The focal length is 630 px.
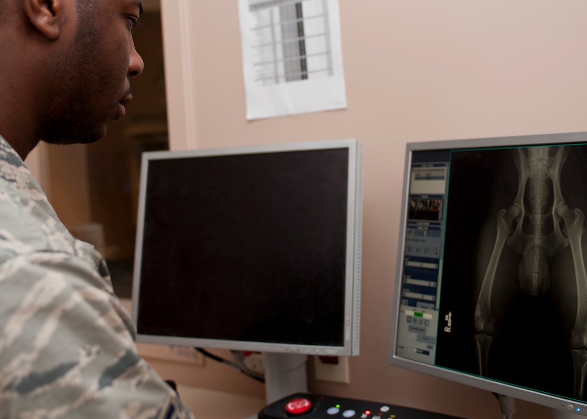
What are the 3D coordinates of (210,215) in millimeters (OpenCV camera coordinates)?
(-155, 11, 1164)

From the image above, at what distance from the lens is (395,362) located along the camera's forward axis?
1.05 meters

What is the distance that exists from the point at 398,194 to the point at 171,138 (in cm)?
56

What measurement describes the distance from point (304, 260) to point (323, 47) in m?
0.45

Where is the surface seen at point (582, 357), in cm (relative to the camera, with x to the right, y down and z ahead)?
(36, 18, 84)

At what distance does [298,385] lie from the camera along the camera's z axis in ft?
4.03

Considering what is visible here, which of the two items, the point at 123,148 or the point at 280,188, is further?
the point at 123,148

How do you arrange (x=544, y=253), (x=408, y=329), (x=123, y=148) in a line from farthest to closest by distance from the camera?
(x=123, y=148)
(x=408, y=329)
(x=544, y=253)

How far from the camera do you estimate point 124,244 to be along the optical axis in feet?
7.24

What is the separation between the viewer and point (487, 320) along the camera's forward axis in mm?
939

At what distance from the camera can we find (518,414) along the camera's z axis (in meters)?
1.12

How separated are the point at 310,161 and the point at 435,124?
0.25m

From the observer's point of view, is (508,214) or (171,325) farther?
(171,325)

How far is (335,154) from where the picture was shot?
1077mm

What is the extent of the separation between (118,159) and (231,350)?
48.0 inches

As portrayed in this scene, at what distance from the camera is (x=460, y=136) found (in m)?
1.14

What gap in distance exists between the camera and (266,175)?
1126 mm

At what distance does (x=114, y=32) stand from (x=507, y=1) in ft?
2.30

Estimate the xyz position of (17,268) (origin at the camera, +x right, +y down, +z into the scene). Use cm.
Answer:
(-20, 4, 45)

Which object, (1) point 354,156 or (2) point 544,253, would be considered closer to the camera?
(2) point 544,253

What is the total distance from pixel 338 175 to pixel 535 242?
12.8 inches

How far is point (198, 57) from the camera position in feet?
4.64

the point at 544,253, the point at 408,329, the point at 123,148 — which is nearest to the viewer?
the point at 544,253
